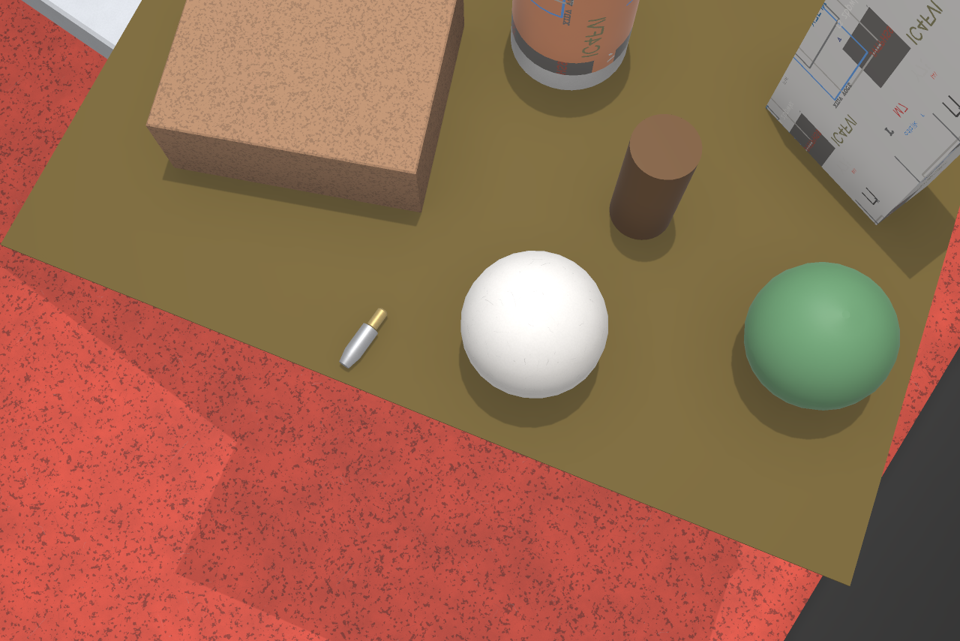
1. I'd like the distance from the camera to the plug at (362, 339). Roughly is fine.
48 cm
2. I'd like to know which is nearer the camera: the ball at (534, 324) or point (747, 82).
The ball at (534, 324)
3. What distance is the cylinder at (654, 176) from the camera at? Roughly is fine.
43 cm
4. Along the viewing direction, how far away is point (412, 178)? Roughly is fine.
46 cm
